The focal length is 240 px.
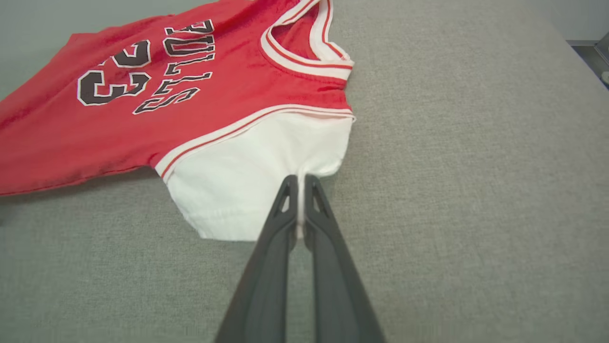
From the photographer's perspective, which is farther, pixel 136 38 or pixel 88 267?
pixel 136 38

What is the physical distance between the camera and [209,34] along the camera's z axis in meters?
0.267

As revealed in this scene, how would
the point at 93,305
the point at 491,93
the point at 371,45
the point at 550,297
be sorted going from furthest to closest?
the point at 371,45 → the point at 491,93 → the point at 93,305 → the point at 550,297

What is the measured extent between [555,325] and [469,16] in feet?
1.025

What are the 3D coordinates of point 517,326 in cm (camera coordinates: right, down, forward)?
(14.1, 10.4, 14.3)

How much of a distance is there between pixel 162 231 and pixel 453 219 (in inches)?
8.95

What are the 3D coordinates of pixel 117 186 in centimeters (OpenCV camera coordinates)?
(-16.9, 1.7, 20.7)

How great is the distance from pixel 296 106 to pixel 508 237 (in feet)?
0.607

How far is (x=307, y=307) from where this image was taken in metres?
0.155

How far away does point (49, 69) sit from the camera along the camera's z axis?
265 mm

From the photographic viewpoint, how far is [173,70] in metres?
0.257

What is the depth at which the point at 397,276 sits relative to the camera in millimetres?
161

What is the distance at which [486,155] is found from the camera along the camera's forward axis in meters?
0.188

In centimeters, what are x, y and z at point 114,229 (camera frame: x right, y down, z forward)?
(-16.0, 5.2, 19.2)

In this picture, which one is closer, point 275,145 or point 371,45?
point 275,145

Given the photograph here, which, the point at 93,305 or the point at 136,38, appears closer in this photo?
the point at 93,305

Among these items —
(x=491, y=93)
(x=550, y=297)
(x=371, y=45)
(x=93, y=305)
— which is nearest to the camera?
(x=550, y=297)

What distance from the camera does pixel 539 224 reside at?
0.164m

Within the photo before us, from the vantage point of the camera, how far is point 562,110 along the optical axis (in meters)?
0.201

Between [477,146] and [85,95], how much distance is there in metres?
0.393

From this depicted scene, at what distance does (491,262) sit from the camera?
0.518ft

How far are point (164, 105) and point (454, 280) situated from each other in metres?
0.289

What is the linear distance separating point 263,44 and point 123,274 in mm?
250
